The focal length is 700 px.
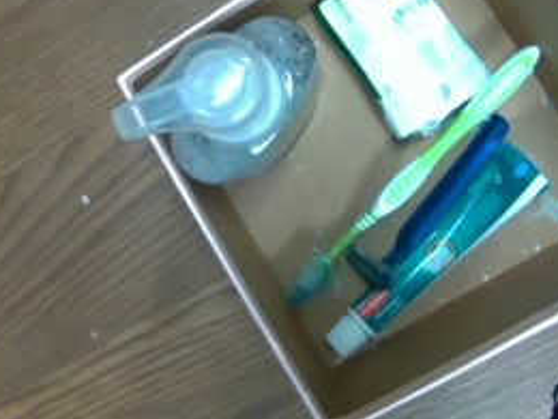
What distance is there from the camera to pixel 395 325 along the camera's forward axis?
40.8 cm

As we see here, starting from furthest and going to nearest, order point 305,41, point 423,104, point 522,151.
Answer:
1. point 522,151
2. point 423,104
3. point 305,41

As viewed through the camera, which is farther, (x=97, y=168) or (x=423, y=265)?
(x=97, y=168)

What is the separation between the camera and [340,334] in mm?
390

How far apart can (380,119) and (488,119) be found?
2.29 inches

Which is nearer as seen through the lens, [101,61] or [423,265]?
[423,265]

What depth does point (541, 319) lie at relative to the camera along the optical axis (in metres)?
0.302

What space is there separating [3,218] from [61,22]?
12.8 centimetres

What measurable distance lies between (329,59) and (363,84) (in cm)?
2.5

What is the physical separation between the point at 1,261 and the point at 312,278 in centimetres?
19.5

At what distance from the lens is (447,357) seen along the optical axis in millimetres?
320

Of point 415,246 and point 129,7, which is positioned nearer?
point 415,246

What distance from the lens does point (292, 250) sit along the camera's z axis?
411mm

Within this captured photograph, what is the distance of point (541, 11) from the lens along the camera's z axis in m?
0.326

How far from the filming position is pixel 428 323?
0.390 metres

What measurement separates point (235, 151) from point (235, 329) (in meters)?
0.149

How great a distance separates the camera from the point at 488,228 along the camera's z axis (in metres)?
0.386

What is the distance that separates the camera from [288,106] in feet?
0.973

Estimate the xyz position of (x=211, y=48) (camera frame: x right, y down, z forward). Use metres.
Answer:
(-0.024, -0.057, 0.244)

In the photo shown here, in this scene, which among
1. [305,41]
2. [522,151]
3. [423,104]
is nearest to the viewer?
[305,41]

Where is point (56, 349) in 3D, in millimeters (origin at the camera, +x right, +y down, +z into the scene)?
(-138, 86, 428)

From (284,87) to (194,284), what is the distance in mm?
166

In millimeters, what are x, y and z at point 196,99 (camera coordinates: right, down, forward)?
(-30, -39, 244)
